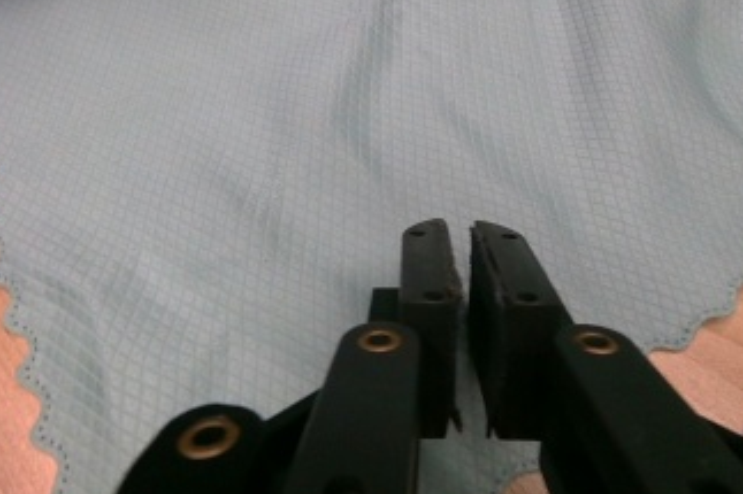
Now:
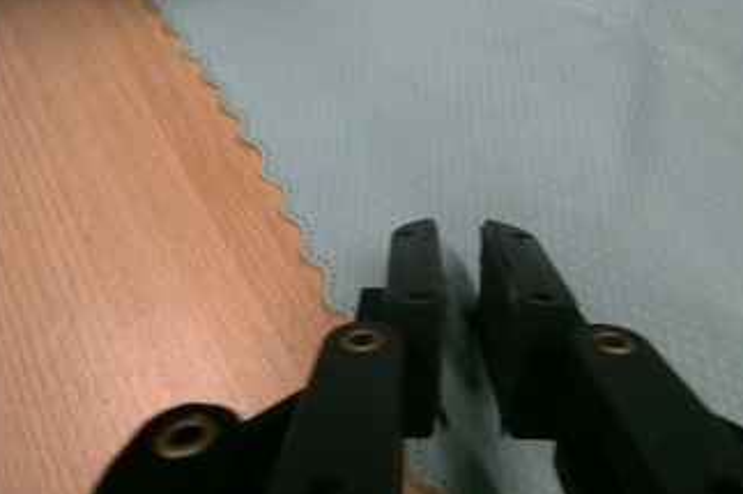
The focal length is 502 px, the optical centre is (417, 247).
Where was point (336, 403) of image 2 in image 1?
on the gripper
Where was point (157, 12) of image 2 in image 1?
out of view
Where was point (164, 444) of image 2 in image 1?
on the gripper
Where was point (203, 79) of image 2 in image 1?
out of view
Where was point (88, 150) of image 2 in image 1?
out of view
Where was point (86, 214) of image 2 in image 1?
out of view
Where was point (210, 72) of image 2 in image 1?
out of view
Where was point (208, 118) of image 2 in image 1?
out of view
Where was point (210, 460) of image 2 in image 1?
on the gripper
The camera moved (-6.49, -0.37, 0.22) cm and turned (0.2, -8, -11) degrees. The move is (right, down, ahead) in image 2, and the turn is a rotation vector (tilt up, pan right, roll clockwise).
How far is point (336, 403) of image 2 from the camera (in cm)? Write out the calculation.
Same point in image 1: it moves with the camera, so can't triangulate
Depth by eye: about 5.8 cm
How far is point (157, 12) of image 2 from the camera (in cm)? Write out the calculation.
Same point in image 1: out of view, so can't triangulate
Depth by eye: about 16.2 cm
